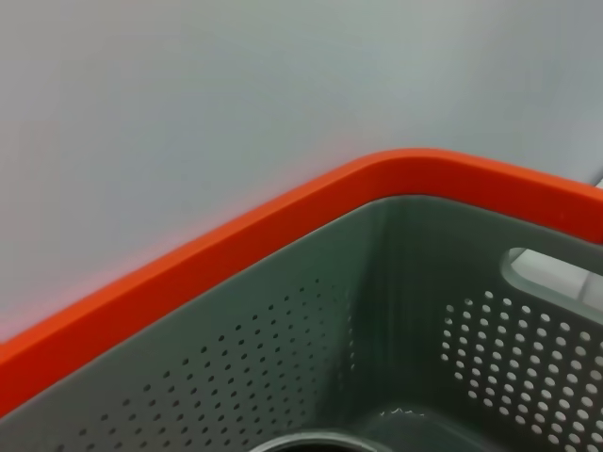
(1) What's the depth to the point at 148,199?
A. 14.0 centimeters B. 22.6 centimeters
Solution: B.
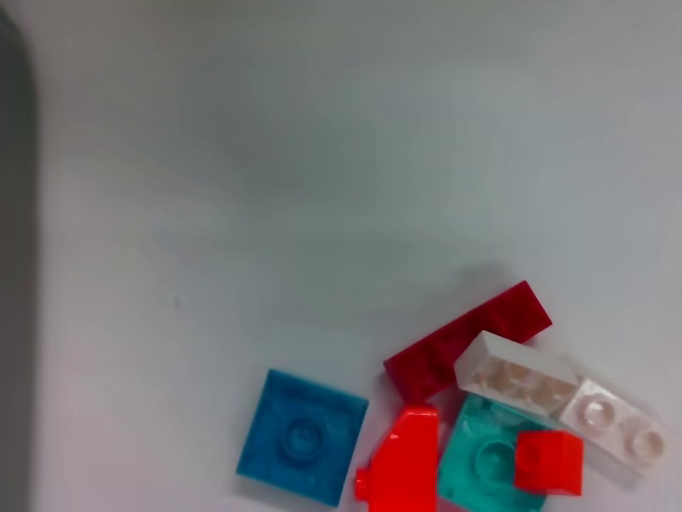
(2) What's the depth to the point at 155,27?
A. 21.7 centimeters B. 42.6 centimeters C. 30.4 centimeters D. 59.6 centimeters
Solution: A.
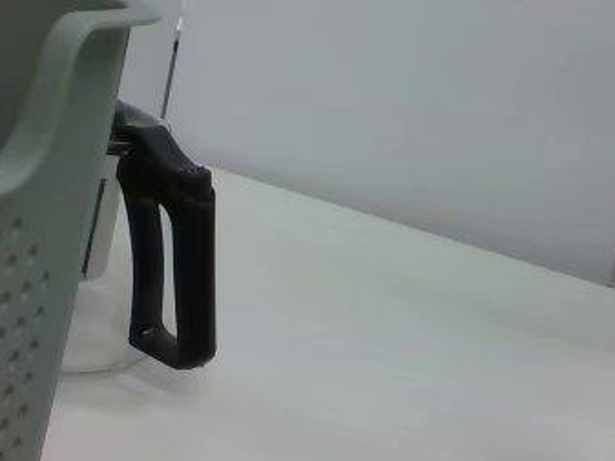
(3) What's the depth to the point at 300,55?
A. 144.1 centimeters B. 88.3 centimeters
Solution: B.
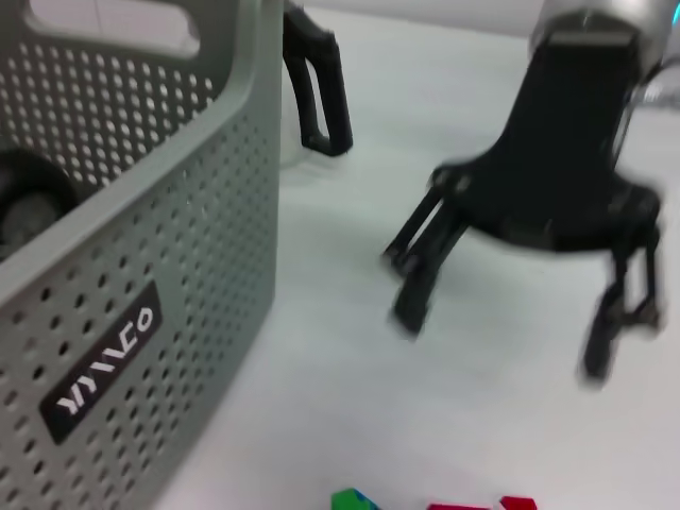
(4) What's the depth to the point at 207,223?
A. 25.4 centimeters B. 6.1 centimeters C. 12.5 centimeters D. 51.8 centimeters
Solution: A.
